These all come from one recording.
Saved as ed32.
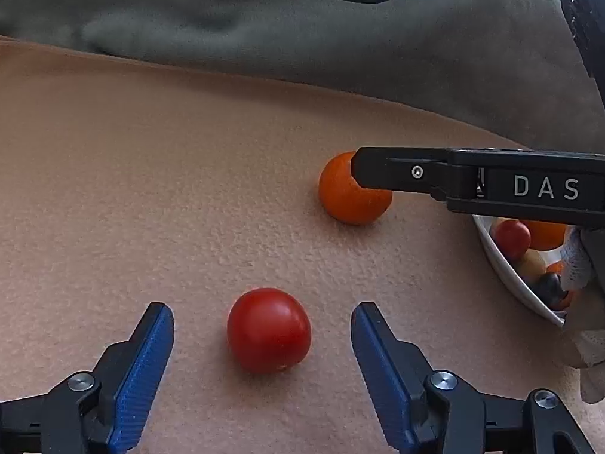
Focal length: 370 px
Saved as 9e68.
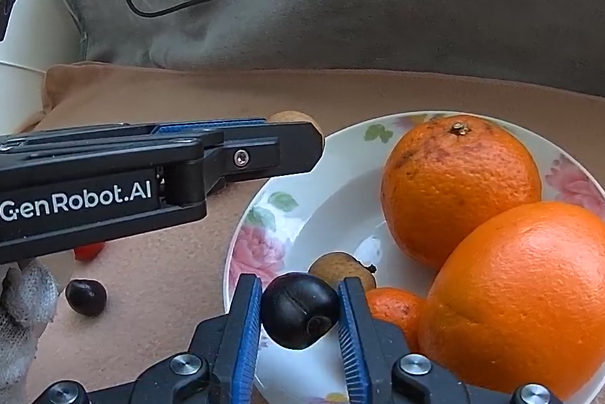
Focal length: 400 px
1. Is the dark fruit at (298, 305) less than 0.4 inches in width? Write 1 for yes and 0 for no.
0
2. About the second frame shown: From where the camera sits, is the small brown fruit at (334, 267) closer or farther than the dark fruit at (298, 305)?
farther
